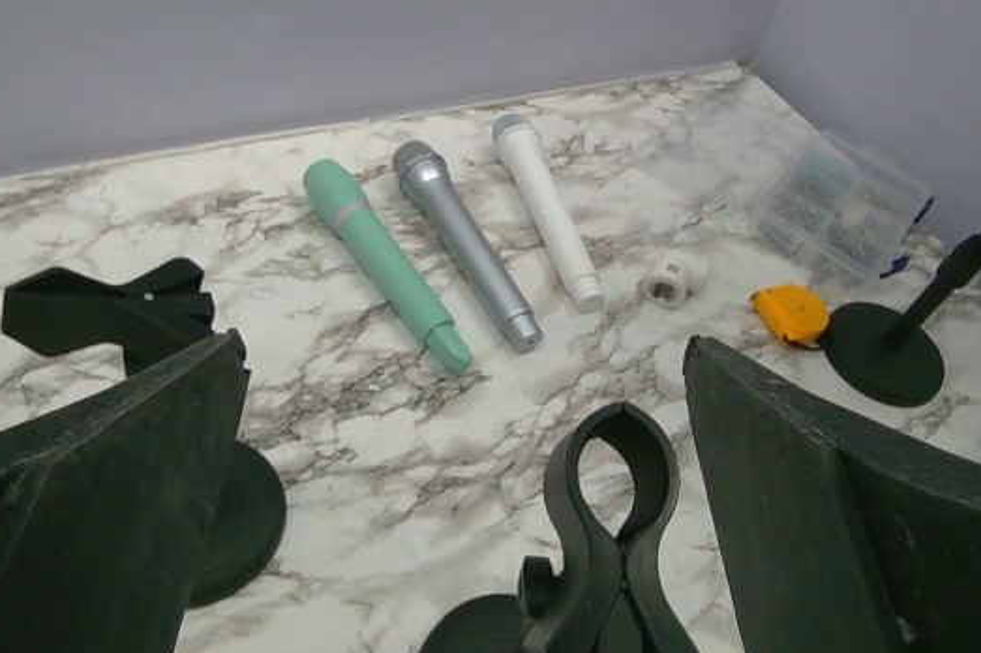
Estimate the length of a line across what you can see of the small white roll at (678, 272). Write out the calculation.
Physical size ≈ 5.3 cm
Endpoints: (659, 302), (691, 254)
Apparent size = √((691 - 659)² + (302 - 254)²) = 58 px
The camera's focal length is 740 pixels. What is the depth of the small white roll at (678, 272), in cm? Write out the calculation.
Depth = focal length · physical size / apparent size = 740 · 5.3 / 58 = 67.6 cm
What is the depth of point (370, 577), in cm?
46.3
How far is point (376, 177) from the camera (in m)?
0.716
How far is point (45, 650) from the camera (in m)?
0.085
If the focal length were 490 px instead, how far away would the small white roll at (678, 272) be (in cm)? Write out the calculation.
Depth = focal length · physical size / apparent size = 490 · 5.3 / 58 = 44.8 cm
